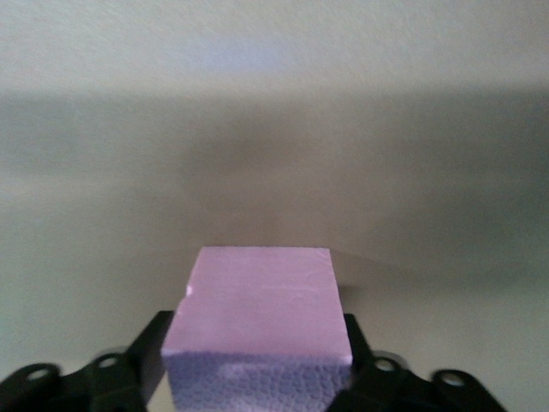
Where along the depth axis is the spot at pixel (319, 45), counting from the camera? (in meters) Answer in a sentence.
The spot at pixel (319, 45) has a depth from the camera of 0.119 m.
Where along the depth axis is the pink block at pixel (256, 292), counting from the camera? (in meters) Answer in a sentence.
The pink block at pixel (256, 292) has a depth from the camera of 0.125 m.
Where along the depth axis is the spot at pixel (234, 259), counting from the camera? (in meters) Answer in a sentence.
The spot at pixel (234, 259) has a depth from the camera of 0.146 m.
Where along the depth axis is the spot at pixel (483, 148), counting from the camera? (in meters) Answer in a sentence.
The spot at pixel (483, 148) has a depth from the camera of 0.133 m.
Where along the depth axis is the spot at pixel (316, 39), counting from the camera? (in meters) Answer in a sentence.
The spot at pixel (316, 39) has a depth from the camera of 0.118 m.
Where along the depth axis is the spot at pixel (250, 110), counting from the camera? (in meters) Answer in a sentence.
The spot at pixel (250, 110) has a depth from the camera of 0.130 m.
